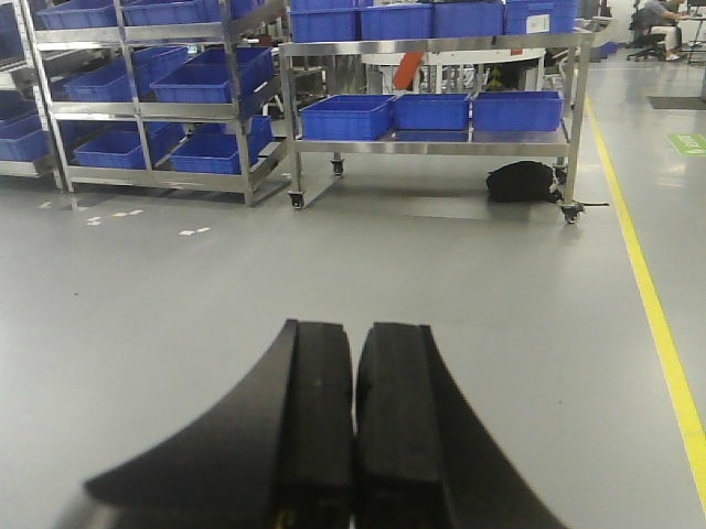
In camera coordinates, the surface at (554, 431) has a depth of 1.36 m.
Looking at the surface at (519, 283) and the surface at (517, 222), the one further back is the surface at (517, 222).
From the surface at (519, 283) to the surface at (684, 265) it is 0.66 m.
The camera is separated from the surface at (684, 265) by 2.13 m.
